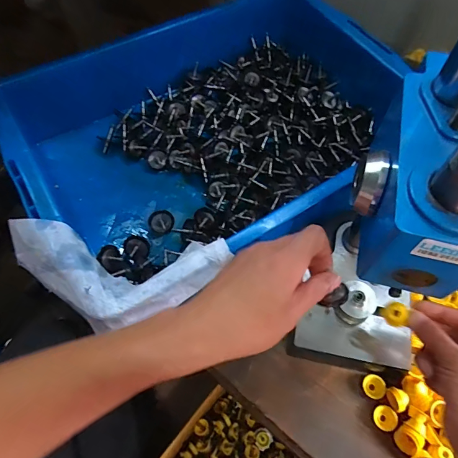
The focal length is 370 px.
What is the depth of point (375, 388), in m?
0.411
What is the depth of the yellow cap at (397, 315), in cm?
35.5
